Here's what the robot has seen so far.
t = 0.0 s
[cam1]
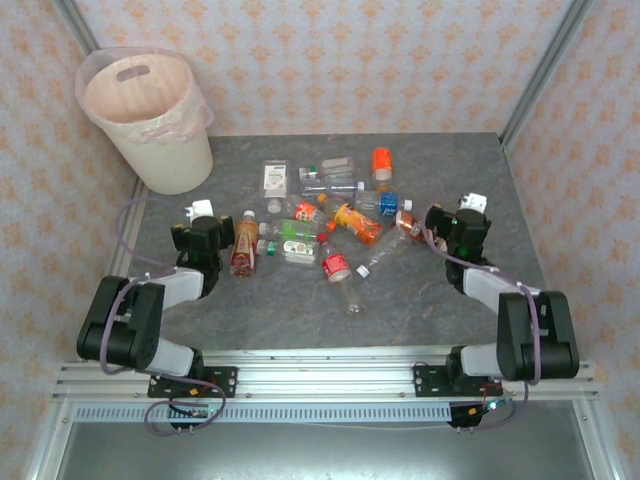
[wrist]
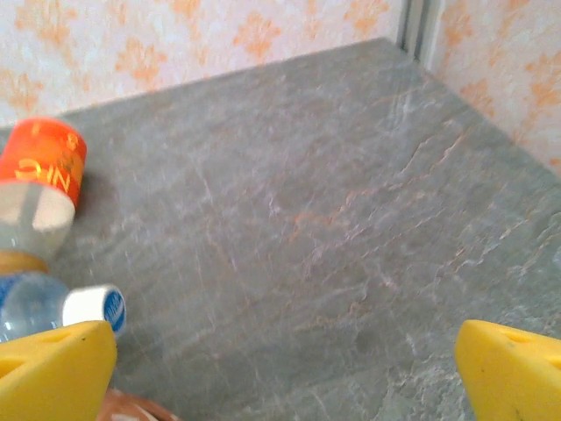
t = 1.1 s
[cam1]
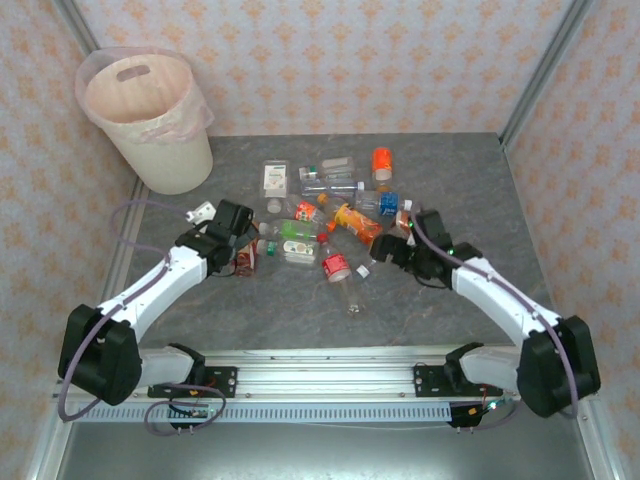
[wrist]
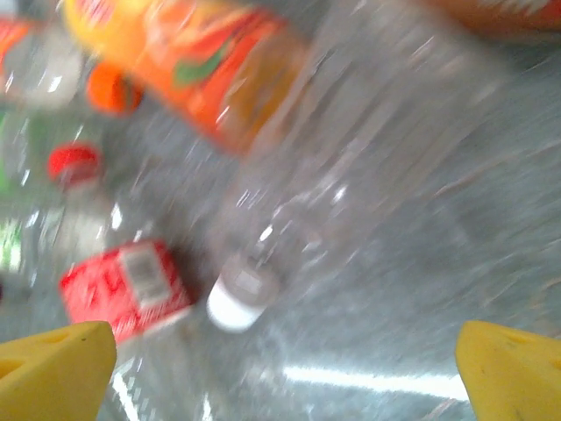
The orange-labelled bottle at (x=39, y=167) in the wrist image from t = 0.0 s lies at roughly 25.8 cm from the camera.
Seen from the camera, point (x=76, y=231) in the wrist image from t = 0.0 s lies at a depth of 28.3 cm.
